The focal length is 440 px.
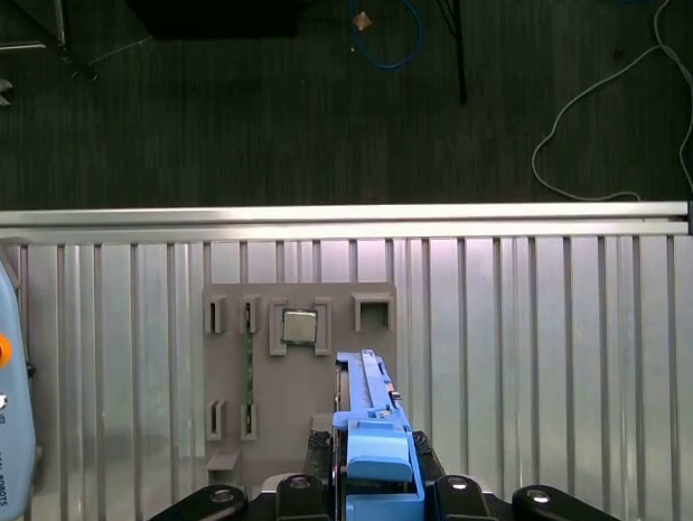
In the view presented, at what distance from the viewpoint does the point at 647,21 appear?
136.0 cm

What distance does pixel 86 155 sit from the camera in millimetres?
1286

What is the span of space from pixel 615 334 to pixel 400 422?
0.452 m

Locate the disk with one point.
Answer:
(363, 382)

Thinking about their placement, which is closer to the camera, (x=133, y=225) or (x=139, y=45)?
(x=133, y=225)

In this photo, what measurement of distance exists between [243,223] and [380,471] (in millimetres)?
397

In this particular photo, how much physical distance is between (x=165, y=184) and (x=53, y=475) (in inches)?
37.95

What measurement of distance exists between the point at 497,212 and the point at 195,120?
3.531 ft

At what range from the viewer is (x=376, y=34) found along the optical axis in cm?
132.0

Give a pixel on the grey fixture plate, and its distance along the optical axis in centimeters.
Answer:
(235, 371), 46.9 centimeters

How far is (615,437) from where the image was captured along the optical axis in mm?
491

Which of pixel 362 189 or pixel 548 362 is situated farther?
pixel 362 189

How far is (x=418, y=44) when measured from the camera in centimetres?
132.5

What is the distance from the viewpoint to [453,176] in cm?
132.2

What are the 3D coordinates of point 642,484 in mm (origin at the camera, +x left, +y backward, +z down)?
(-331, -491, 251)

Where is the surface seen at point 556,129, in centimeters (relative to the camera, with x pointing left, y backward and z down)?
(-63.6, -133.9, -39.6)

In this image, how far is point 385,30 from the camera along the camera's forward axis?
1322 mm

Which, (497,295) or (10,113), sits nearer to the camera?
(497,295)

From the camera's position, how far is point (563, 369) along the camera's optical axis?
49.1cm
